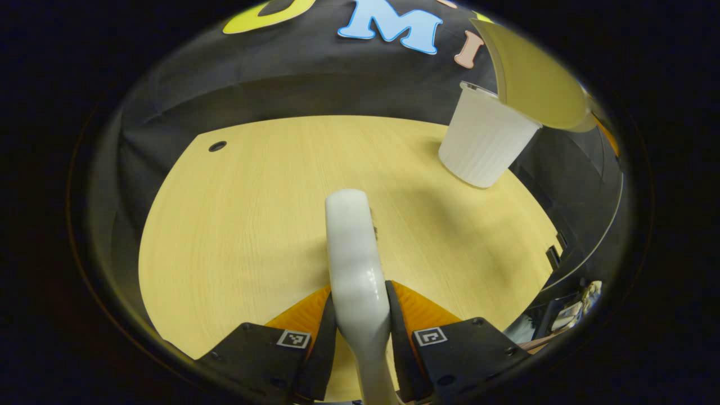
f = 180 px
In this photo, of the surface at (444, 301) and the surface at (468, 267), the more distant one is the surface at (468, 267).
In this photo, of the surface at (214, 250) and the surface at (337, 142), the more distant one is the surface at (337, 142).
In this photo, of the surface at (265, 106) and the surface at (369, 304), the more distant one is the surface at (265, 106).
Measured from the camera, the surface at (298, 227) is 26.0 cm away.
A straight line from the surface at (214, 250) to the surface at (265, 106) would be 48.3 cm long.
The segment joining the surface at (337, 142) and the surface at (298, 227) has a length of 27.5 cm.
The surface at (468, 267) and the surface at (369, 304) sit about 24.1 cm from each other.
